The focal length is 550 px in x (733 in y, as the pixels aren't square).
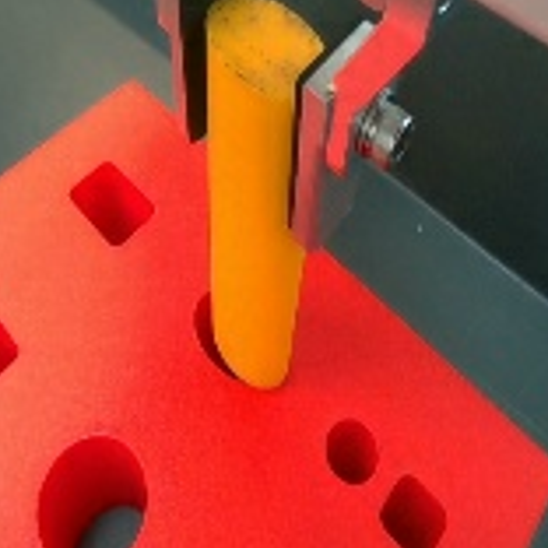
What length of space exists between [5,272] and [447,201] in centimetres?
22.7

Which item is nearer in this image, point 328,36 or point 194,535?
point 194,535

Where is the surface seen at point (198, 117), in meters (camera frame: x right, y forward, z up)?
(-0.020, 0.146, 0.031)

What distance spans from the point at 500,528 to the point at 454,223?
0.506ft

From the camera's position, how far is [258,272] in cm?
15.7

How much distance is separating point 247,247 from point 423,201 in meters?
0.191

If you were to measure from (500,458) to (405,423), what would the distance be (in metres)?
0.033

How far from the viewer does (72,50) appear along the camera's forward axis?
0.365 m

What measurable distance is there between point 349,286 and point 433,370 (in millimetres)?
40

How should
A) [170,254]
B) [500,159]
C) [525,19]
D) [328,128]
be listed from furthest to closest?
[500,159]
[170,254]
[328,128]
[525,19]

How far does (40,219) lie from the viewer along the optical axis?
8.99 inches

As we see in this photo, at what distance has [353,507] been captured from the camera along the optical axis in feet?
0.597

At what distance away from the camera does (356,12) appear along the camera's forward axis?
30.2cm

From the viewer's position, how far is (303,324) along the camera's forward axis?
8.41 inches

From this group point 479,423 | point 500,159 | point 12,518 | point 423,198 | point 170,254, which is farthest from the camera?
point 423,198

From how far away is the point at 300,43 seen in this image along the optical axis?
129 mm

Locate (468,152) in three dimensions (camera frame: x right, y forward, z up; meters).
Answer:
(0.101, 0.292, 0.047)

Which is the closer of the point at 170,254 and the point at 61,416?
the point at 61,416

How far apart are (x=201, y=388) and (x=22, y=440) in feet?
0.208

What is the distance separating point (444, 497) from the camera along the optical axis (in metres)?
0.186

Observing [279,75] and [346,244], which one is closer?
[279,75]

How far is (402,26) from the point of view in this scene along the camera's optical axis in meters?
0.097

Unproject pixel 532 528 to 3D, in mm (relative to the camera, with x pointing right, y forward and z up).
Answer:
(84, 183, -62)
